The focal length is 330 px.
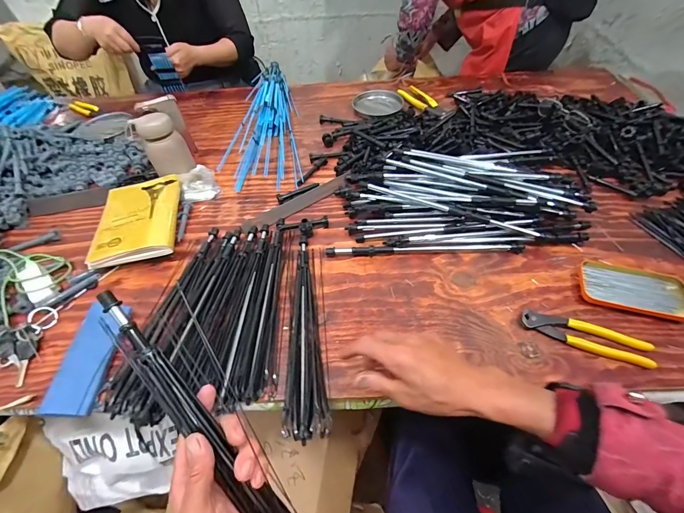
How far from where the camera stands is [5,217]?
0.657 m

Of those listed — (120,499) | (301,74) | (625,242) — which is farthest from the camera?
(301,74)

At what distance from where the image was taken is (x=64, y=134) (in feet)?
2.707

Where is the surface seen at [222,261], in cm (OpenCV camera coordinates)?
(-20.2, 0.8, 56.0)

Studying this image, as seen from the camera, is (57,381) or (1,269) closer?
(57,381)

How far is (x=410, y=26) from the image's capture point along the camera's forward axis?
94.7 centimetres

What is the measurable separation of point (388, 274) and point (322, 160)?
1.079 ft

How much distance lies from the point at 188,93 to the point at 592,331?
3.763 ft

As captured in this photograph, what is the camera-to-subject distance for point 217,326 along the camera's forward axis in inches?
19.42

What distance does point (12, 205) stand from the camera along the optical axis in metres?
0.669

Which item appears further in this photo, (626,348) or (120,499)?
(120,499)

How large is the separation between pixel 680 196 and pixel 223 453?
0.851 meters

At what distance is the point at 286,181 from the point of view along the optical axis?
2.365 feet

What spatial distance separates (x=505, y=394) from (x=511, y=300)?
9.66 inches

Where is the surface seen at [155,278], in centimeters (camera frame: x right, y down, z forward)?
(-32.4, 3.9, 57.6)

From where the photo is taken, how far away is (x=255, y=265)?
0.568 metres

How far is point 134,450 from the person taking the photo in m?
0.605

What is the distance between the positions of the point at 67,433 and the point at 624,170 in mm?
1178

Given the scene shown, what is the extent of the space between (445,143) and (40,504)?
1113 mm

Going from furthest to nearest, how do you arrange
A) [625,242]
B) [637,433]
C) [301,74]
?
[301,74]
[625,242]
[637,433]

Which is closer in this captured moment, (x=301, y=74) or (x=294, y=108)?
(x=294, y=108)

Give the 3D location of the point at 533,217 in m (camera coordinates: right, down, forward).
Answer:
(0.341, -0.069, 0.590)

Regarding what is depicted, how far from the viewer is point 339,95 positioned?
0.943m
